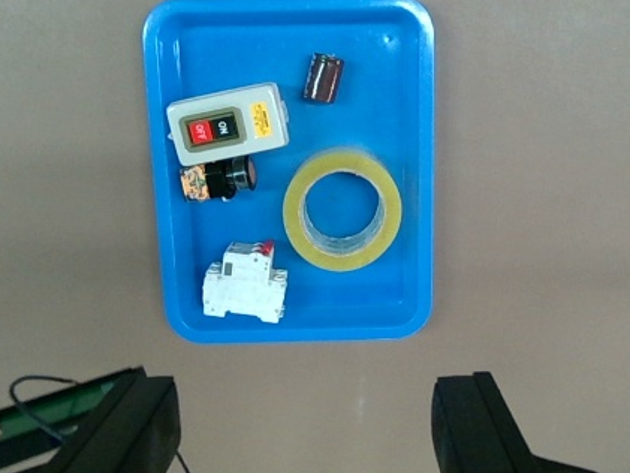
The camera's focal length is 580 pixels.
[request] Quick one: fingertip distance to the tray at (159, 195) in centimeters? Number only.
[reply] 41.9
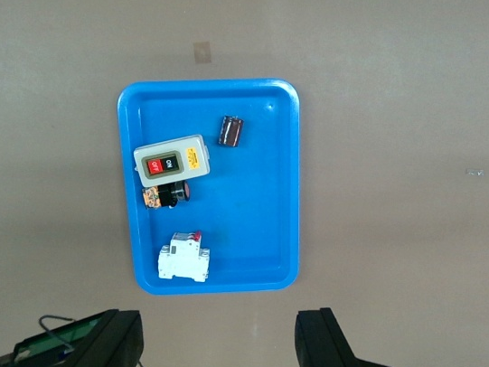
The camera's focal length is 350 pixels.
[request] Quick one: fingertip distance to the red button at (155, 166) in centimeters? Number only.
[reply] 36.3
